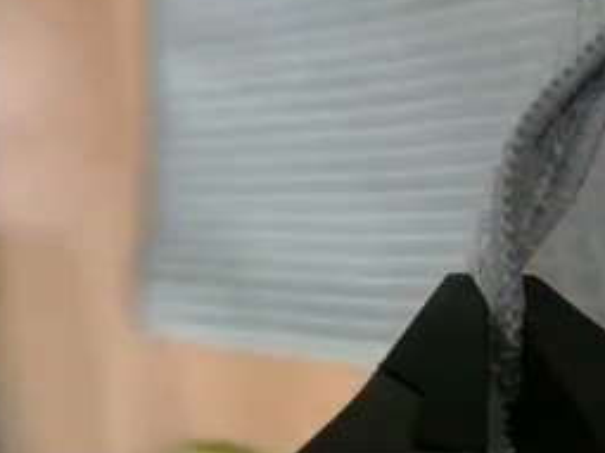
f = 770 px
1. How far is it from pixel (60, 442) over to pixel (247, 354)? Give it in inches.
I get 4.5 inches.
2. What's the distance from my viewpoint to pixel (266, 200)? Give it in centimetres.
It's 27.7 centimetres away.
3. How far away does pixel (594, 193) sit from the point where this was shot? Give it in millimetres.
Approximately 201 millimetres.
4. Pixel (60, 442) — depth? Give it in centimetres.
Estimated at 35.1 centimetres.
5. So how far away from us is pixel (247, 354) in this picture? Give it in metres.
I'd estimate 0.285 metres.
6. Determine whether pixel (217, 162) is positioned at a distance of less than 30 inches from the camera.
yep
